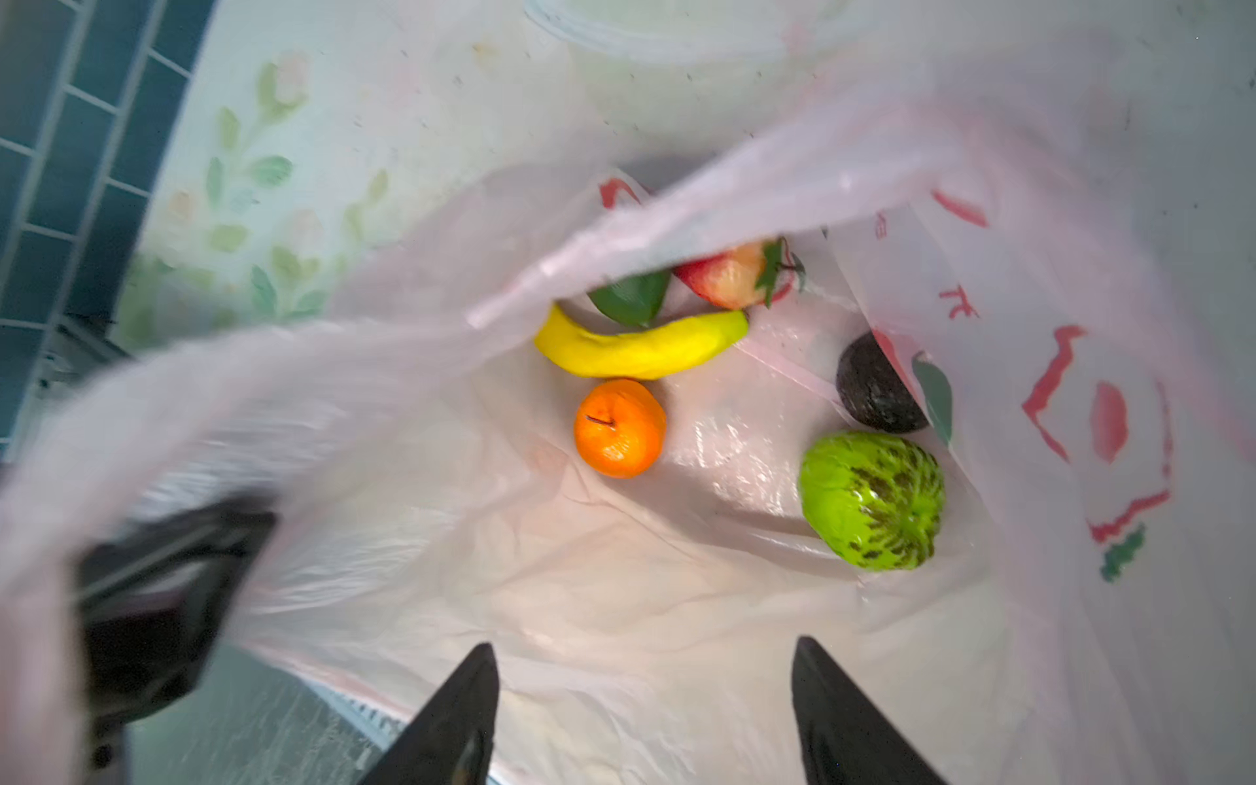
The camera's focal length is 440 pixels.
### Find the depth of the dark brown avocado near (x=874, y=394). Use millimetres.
254 mm.

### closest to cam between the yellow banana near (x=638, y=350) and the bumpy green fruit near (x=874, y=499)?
The bumpy green fruit.

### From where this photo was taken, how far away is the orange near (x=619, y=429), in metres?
0.278 m.

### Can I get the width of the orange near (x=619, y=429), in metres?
0.060 m.

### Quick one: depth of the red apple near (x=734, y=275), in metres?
0.267 m.

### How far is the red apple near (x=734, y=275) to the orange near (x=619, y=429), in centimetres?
11.3 cm.

